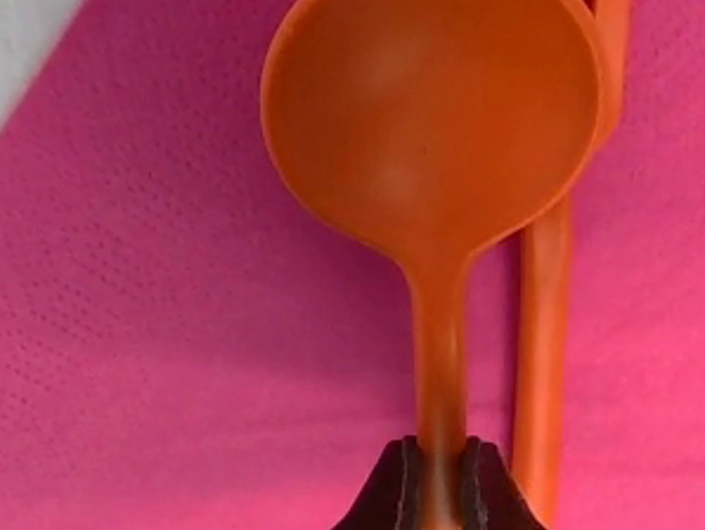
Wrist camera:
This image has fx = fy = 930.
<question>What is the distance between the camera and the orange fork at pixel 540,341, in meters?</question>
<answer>It's 0.149 meters away.</answer>
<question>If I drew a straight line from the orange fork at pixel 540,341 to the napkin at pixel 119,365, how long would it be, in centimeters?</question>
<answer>It's about 6.9 centimeters.</answer>
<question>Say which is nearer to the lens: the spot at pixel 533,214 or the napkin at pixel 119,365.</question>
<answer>The spot at pixel 533,214, I think.</answer>
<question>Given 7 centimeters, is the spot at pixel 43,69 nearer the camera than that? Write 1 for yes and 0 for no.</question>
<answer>0</answer>
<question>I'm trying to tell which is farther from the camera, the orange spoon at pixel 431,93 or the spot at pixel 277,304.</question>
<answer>The spot at pixel 277,304 is further away.</answer>
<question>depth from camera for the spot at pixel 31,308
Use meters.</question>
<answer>Roughly 0.150 meters from the viewpoint.</answer>
